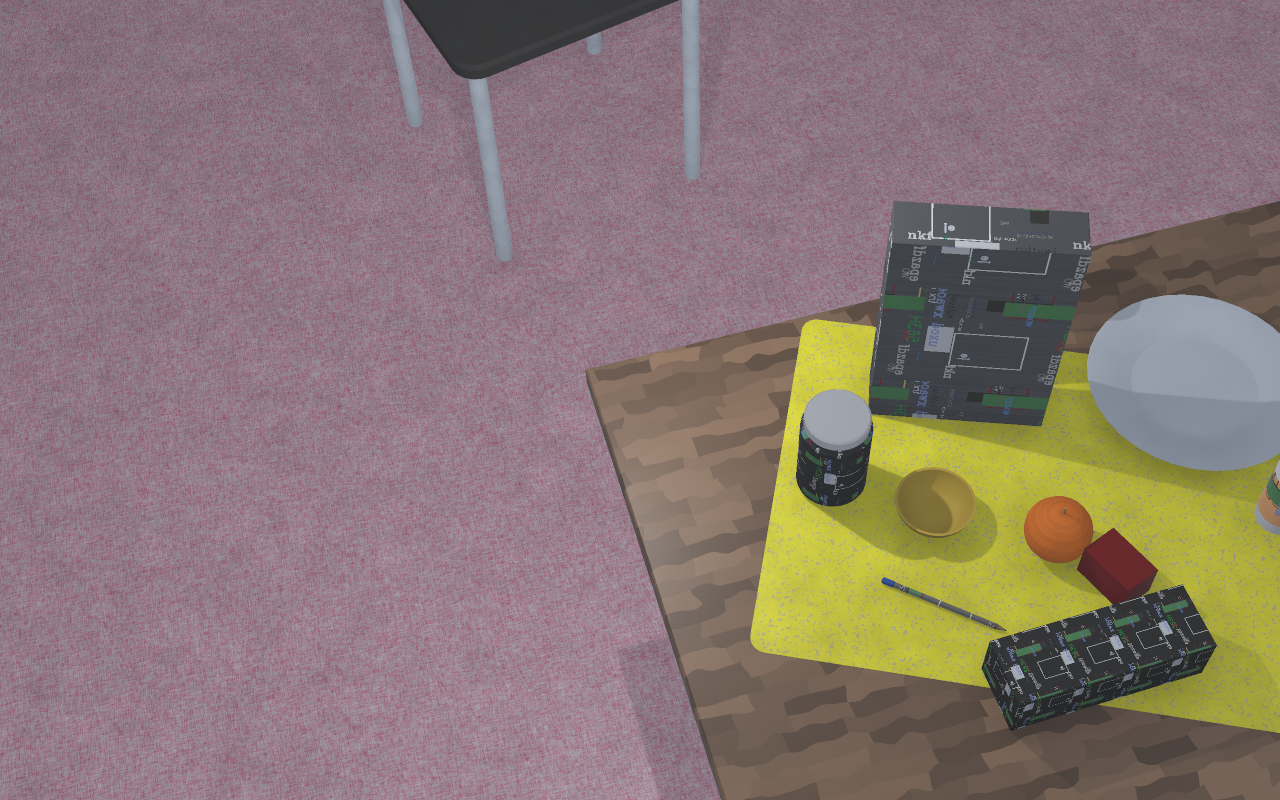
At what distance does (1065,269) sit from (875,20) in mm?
1687

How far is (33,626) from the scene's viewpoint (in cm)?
248.8

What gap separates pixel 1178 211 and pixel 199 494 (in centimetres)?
174.0

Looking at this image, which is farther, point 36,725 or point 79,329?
point 79,329

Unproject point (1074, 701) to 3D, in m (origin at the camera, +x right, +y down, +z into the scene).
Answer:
(0.429, 0.298, 1.622)

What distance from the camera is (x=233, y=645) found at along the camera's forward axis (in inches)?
96.76

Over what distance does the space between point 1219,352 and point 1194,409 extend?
0.090 m

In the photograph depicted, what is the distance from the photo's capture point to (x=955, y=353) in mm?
1753

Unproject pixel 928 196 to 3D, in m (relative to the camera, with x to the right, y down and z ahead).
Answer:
(0.515, -0.363, 2.927)

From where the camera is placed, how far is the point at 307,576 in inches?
99.29

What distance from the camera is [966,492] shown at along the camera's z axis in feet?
5.814

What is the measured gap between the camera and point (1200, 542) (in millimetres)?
1752

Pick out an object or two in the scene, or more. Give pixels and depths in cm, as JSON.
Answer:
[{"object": "box", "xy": [975, 311], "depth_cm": 169.2}, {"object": "block", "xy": [1116, 568], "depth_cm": 168.7}]

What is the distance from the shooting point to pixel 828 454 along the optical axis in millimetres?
1707

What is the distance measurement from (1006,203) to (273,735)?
154.2 centimetres

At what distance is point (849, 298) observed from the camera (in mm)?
2800

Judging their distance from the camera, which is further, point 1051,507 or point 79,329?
point 79,329
